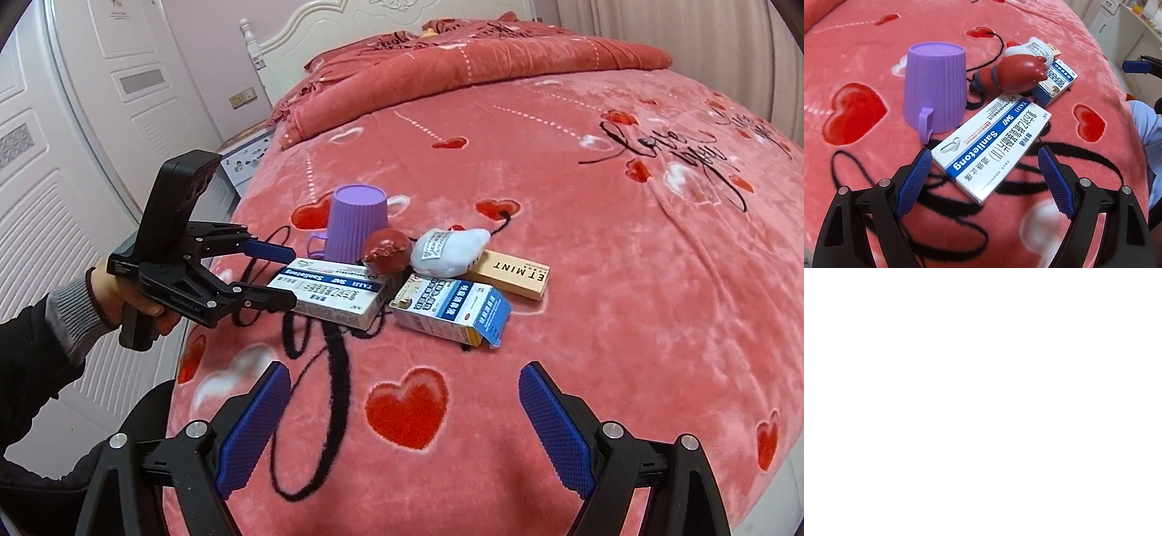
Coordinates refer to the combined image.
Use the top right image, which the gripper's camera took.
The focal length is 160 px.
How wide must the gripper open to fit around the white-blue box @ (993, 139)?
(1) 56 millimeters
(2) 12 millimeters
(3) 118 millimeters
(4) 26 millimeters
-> (1) 56 millimeters
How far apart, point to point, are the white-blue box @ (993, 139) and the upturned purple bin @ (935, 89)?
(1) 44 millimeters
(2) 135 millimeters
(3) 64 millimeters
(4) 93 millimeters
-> (3) 64 millimeters
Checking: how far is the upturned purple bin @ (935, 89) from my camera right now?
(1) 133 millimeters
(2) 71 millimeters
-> (1) 133 millimeters
